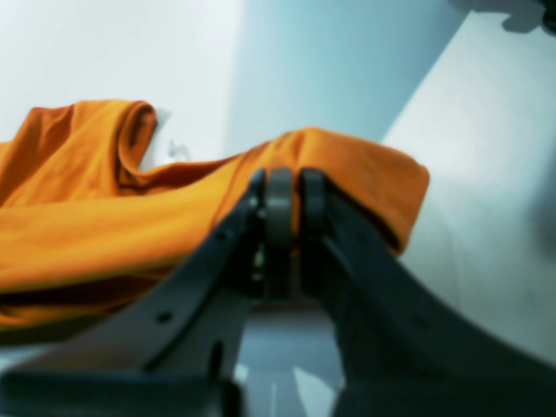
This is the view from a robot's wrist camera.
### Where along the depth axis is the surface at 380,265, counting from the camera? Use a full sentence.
The estimated depth of the surface at 380,265 from the camera is 3 inches.

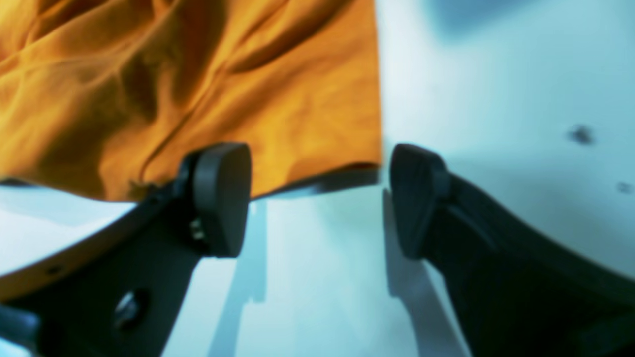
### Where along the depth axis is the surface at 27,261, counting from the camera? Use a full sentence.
The estimated depth of the surface at 27,261 from the camera is 7 inches.

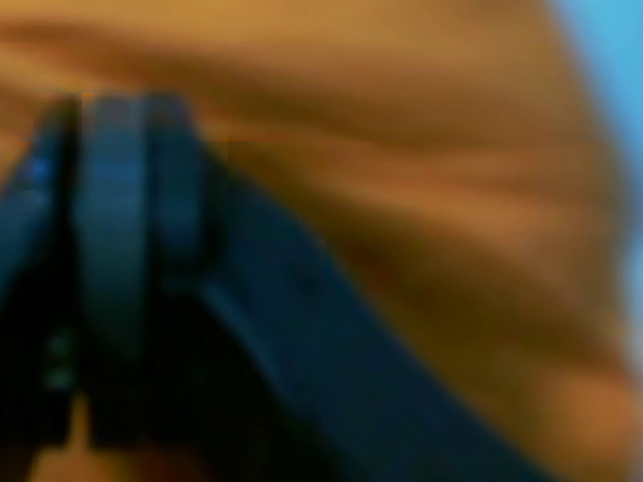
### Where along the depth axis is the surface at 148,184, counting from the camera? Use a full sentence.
The estimated depth of the surface at 148,184 from the camera is 4 inches.

